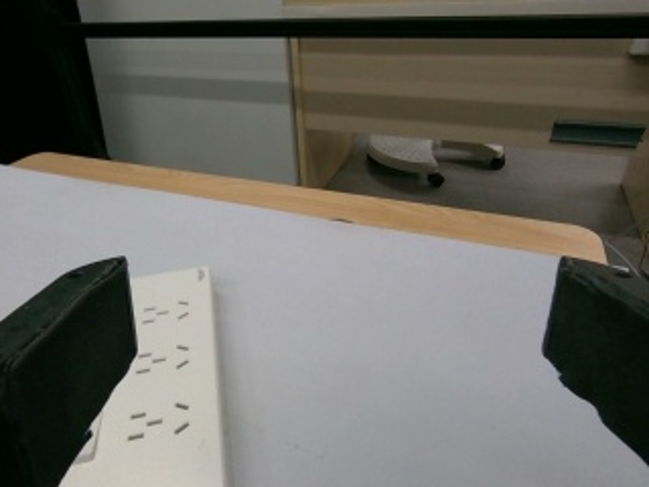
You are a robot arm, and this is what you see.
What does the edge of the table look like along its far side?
It has a light brown wood-grain finish with a rounded corner on the right.
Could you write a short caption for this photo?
A gripper's two dark jaws reach over a pale tabletop in an office-like room.
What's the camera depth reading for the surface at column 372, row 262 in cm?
38.2 cm
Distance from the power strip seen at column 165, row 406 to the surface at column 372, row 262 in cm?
20.8 cm
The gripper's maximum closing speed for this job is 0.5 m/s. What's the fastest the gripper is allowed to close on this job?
0.5 m/s
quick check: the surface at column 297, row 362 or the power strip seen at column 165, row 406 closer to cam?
the power strip seen at column 165, row 406
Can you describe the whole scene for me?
Two dark gripper jaws frame a table with a pale top, and a white power strip lies at the lower left. Behind the table are a light grey panel, wooden office furniture and the wheeled base of a chair on a grey floor.
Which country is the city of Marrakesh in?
Marrakesh is in Morocco.
